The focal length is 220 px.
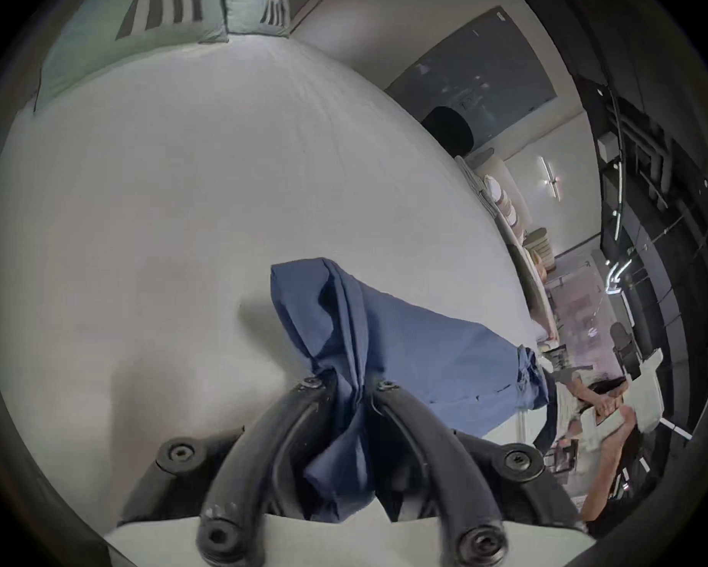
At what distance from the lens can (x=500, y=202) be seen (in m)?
2.38

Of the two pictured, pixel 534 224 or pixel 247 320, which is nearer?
pixel 247 320

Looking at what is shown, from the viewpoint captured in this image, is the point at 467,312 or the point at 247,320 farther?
the point at 467,312

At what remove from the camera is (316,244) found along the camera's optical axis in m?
0.17

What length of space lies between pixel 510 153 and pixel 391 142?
10.705 feet

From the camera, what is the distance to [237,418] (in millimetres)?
90

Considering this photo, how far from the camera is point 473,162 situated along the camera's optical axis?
96.13 inches

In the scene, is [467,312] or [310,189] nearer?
[310,189]

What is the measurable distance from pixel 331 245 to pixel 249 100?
219 mm

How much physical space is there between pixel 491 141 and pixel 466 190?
8.171 feet

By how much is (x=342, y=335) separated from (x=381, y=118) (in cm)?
59.1

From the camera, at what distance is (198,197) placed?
0.12 metres

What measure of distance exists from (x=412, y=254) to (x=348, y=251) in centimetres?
10.2

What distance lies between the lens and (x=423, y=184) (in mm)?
410

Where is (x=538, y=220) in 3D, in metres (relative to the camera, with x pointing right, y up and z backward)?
(3.593, 1.216, -3.134)

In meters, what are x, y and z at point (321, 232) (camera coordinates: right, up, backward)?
(-0.027, 0.042, -0.176)

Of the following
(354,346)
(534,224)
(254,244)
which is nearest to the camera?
(354,346)

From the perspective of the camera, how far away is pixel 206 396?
8.4cm

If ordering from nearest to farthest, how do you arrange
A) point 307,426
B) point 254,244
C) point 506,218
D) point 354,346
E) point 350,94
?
point 307,426, point 354,346, point 254,244, point 350,94, point 506,218

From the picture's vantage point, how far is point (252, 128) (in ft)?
0.56

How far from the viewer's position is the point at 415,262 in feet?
0.83

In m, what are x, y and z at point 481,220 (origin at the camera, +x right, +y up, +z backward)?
(0.486, 0.238, -0.721)

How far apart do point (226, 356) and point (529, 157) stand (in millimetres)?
3896
